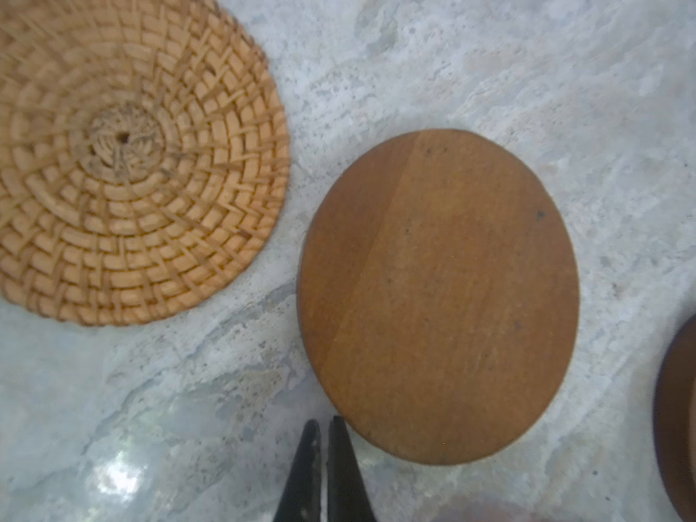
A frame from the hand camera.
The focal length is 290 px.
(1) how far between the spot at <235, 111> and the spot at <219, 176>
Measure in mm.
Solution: approx 22 mm
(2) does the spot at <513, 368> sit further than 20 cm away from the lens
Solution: no
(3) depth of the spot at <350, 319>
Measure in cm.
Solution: Maybe 9.2 cm.
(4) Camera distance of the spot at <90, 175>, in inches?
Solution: Close to 3.2 in.
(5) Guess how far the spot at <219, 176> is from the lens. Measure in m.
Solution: 0.091 m, roughly.
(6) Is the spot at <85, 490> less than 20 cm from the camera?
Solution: yes
